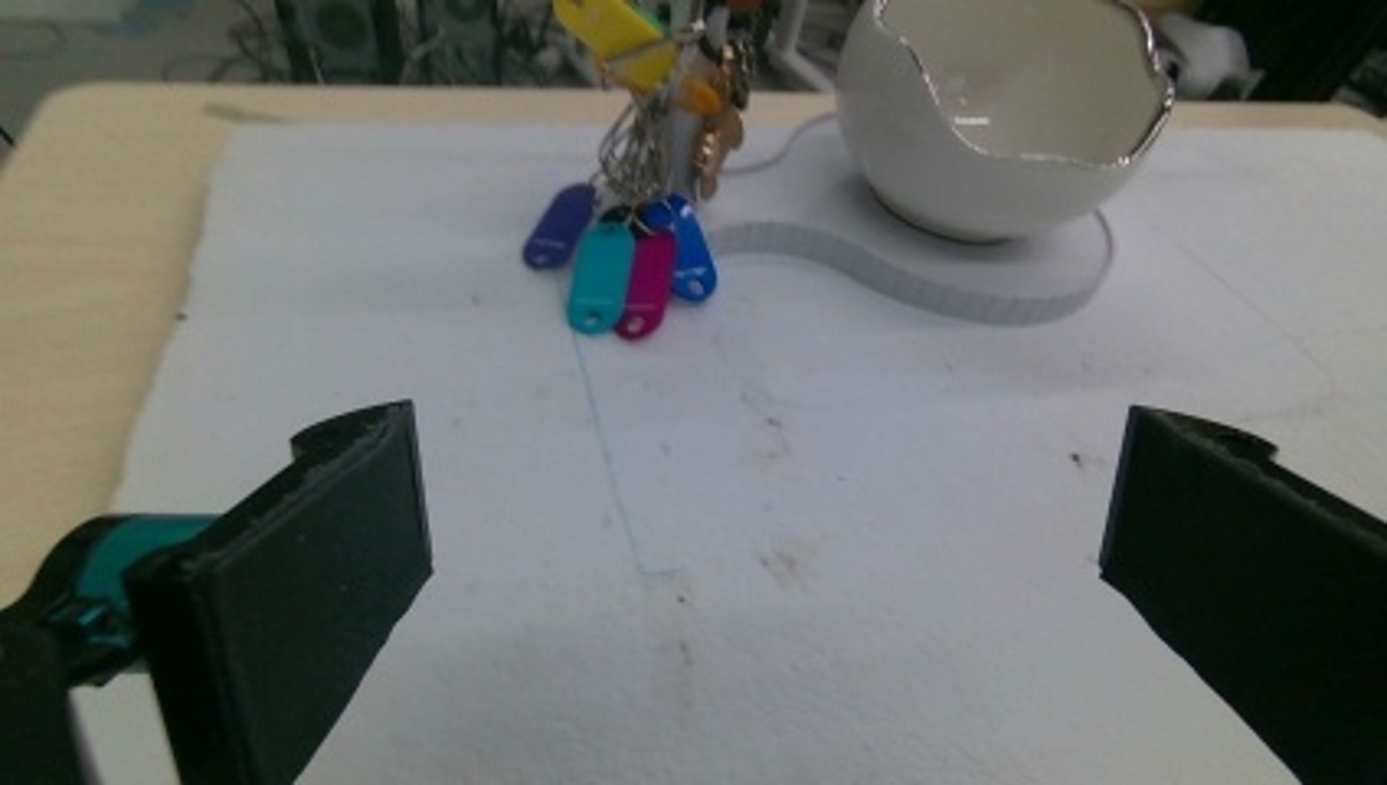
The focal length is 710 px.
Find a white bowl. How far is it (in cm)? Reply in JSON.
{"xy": [1009, 93], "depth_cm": 34.8}
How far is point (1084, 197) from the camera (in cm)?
28.2
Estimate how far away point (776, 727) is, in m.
0.181
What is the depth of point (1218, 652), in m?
0.076
